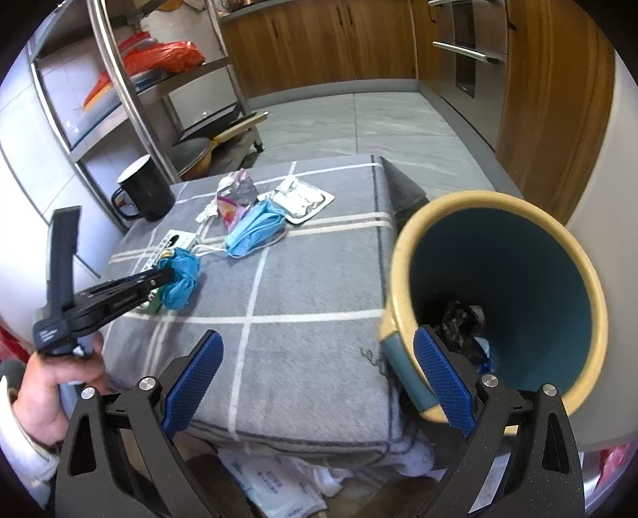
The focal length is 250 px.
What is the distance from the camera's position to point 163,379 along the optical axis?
0.223ft

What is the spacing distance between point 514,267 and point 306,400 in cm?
30.9

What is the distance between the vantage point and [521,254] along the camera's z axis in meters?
0.241

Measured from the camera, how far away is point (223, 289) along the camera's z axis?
267 mm

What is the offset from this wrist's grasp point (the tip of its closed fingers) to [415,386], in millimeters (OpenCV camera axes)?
(66, 49, 16)

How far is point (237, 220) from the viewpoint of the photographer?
30.8 centimetres

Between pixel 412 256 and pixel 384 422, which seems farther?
pixel 412 256

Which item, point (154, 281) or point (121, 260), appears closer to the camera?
point (154, 281)

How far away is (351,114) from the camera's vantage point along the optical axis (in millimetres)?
1086

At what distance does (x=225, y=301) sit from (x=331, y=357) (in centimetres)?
13.4

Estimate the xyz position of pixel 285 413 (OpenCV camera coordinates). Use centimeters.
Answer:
(-2.8, 12.3, 17.3)

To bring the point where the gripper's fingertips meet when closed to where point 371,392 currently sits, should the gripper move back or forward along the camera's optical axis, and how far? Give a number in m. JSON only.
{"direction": "forward", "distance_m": 0.042}

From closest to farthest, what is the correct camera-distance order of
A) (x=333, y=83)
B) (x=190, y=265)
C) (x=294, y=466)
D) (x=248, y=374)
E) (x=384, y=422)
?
(x=384, y=422)
(x=248, y=374)
(x=190, y=265)
(x=294, y=466)
(x=333, y=83)

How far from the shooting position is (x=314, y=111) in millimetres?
1206

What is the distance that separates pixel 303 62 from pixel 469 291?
1.612 metres

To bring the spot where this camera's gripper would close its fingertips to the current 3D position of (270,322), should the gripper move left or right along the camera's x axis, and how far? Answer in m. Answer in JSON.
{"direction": "left", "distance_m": 0.048}

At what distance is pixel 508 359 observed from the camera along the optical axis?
0.289 meters

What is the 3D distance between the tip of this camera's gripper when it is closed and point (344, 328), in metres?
0.086

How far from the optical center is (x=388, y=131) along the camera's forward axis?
2.979ft

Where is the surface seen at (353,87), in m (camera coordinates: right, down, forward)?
(0.224, -1.153, 1.296)

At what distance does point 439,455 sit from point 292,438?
0.299m

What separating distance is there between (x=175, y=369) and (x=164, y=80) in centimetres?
68.0

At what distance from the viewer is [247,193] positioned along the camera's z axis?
0.346 m

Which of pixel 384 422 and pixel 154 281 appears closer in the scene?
pixel 384 422

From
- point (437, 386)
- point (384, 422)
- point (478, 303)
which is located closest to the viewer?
point (437, 386)

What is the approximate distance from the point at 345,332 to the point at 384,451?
0.368 ft

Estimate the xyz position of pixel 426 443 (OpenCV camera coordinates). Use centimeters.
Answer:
(12.2, 20.5, 20.2)
